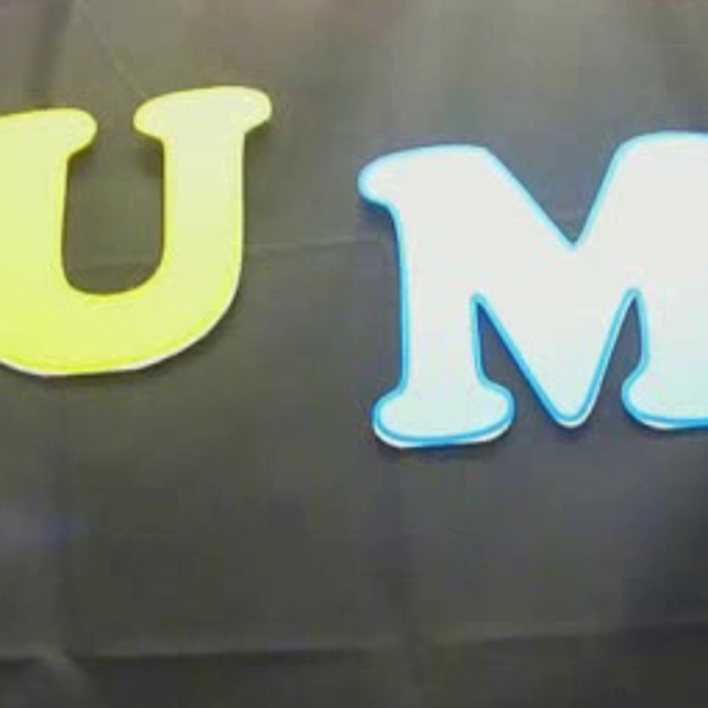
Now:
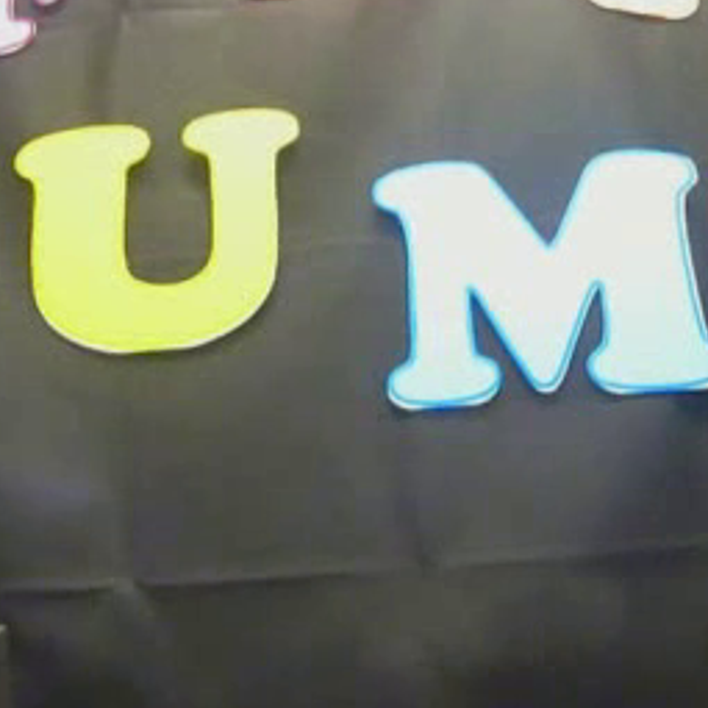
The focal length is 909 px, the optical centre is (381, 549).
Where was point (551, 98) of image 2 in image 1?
[571, 75]
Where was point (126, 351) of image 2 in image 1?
[61, 373]
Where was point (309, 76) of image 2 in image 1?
[285, 50]
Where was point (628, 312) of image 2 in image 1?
[670, 327]
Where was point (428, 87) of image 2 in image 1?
[426, 62]
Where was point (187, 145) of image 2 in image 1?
[140, 130]
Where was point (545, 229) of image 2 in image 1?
[567, 225]
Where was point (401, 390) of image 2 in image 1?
[390, 422]
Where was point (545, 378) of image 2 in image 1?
[569, 409]
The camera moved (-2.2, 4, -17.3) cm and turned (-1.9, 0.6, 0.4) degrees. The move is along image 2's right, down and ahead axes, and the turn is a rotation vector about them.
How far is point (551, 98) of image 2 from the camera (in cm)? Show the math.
Same point in image 1: (571, 75)
Lens distortion: too large to triangulate
Estimated depth ≈ 89.4 cm
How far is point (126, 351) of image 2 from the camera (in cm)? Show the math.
Same point in image 1: (61, 373)
Lens distortion: too large to triangulate
Estimated depth ≈ 93.3 cm
